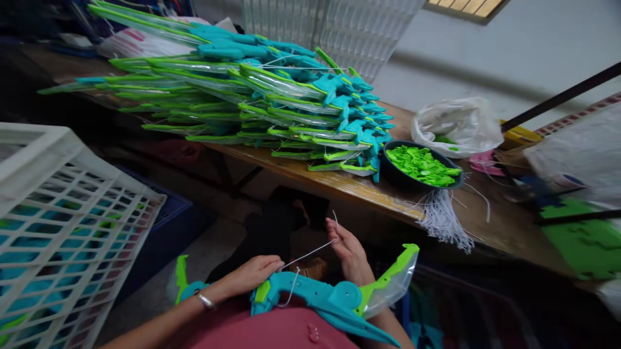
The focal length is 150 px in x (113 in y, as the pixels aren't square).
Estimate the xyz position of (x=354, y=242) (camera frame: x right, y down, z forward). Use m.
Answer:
(0.129, 0.230, 0.392)

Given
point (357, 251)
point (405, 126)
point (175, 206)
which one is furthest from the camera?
point (405, 126)

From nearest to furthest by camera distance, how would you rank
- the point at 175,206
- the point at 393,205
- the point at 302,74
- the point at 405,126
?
1. the point at 393,205
2. the point at 302,74
3. the point at 175,206
4. the point at 405,126

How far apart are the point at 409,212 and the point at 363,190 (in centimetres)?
16.1

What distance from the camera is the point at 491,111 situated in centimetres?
60.6

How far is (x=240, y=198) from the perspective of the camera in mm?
1093

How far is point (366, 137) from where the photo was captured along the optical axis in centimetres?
48.4

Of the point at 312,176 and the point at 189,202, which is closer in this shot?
the point at 312,176

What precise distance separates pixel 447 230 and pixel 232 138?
0.720 metres

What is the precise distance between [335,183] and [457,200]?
0.472m

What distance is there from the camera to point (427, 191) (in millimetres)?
566

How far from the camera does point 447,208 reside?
50.6 centimetres

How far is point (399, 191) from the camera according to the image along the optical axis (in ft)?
1.766

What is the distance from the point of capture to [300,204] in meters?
0.925

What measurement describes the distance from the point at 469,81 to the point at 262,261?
8.059ft

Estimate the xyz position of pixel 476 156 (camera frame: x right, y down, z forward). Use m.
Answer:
(0.930, -0.127, 0.824)

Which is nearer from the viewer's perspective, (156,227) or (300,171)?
(300,171)

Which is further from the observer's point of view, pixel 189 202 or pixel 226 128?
pixel 189 202

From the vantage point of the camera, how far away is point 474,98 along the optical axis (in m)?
0.631

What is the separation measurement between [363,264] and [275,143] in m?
0.520

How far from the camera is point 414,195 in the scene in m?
0.542

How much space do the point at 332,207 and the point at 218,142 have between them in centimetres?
99.5

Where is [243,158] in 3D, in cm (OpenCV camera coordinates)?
(-20.1, -7.4, 51.5)
